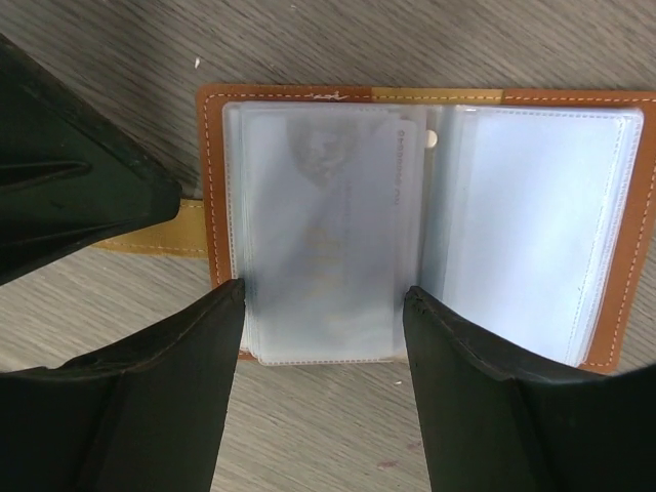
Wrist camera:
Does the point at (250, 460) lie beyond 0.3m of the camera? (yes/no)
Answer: No
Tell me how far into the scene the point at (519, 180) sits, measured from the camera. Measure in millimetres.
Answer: Its depth is about 136mm.
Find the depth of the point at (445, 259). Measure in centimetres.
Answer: Close to 14.3cm.
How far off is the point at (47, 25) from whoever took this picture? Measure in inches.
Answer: It's 5.1in away.
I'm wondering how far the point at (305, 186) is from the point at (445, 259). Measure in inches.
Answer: I get 2.2in.
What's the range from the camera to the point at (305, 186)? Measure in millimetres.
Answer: About 134mm from the camera.
